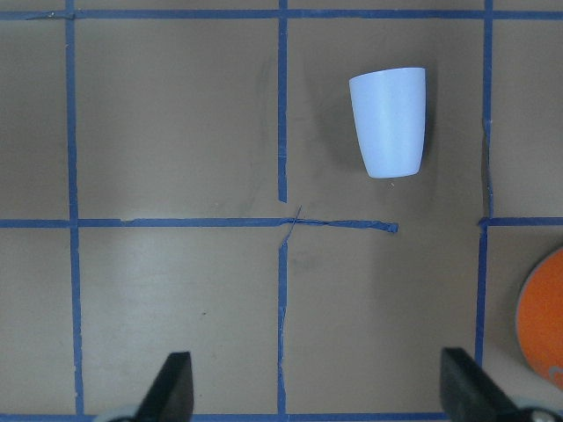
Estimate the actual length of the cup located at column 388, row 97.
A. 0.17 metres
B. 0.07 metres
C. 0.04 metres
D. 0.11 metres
D. 0.11 metres
